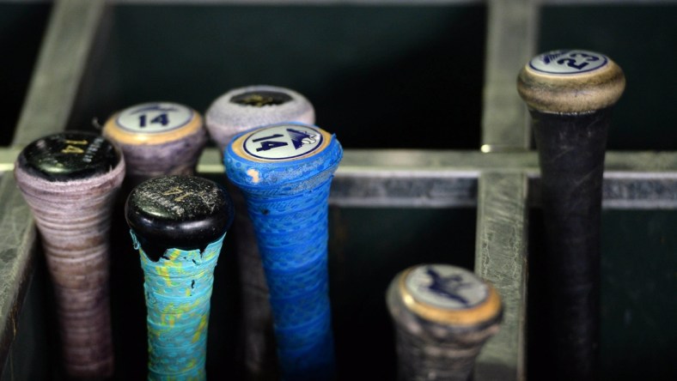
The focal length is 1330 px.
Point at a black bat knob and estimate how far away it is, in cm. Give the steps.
Location: (178, 213)
Edge pixels: (126, 217), (233, 208)
Apparent size = √((233 - 126)² + (217 - 208)²) = 107 px
Actual size ≈ 4.8 cm
Distance = focal length × actual size / apparent size = 1330 × 4.8 / 107 = 59.7 cm
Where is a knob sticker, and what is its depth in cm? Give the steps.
Location: (446, 287)
Edge pixels: (405, 281), (488, 294)
Apparent size = √((488 - 405)² + (294 - 281)²) = 84 px
Actual size ≈ 3.5 cm
Distance = focal length × actual size / apparent size = 1330 × 3.5 / 84 = 55.4 cm
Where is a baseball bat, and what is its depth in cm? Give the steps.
Location: (571, 191)
Edge pixels: (569, 50), (574, 377)
Apparent size = √((574 - 569)² + (377 - 50)²) = 327 px
Actual size ≈ 16.3 cm
Distance = focal length × actual size / apparent size = 1330 × 16.3 / 327 = 66.3 cm
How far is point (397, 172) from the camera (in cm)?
74.0
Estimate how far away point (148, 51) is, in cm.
92.6
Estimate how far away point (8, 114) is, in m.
0.946
